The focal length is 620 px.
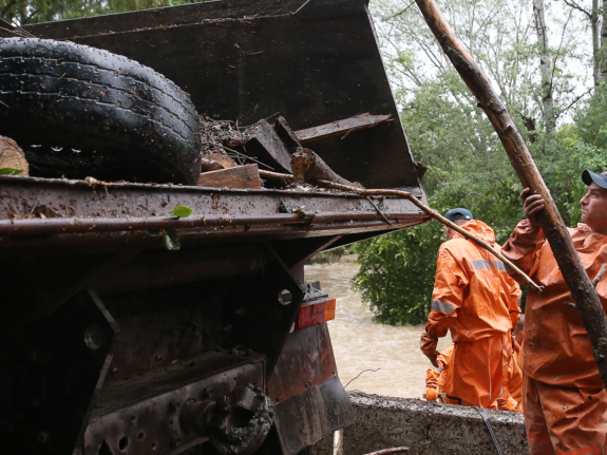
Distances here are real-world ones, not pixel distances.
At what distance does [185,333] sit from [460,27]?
19.6 metres

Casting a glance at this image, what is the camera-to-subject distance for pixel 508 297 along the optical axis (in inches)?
187

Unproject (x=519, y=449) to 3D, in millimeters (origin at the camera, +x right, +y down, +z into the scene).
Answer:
(1143, 1170, 3228)

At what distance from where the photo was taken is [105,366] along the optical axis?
5.40 ft

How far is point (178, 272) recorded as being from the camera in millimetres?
2033

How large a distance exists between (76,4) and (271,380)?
8744mm

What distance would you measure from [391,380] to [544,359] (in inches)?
225

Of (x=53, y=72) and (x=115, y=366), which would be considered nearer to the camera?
(x=53, y=72)

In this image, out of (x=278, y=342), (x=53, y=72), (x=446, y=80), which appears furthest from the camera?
(x=446, y=80)

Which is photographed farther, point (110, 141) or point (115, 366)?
point (115, 366)

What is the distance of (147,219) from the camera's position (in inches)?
50.2

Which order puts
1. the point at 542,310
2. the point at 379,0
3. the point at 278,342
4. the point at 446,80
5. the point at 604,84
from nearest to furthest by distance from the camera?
the point at 278,342
the point at 542,310
the point at 604,84
the point at 446,80
the point at 379,0

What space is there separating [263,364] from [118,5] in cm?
867

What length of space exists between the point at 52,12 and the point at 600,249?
9037mm

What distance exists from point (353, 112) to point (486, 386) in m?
2.58

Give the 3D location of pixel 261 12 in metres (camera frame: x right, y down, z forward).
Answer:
(-0.19, -1.01, 2.93)

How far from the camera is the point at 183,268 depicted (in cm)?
204

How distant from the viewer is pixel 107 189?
1.24 m

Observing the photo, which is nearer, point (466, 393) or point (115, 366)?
point (115, 366)

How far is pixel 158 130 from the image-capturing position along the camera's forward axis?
1.62 meters

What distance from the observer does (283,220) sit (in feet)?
5.49

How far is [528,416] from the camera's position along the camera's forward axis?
9.55 feet

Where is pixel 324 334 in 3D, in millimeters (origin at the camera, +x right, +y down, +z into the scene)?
(98, 470, 2774)
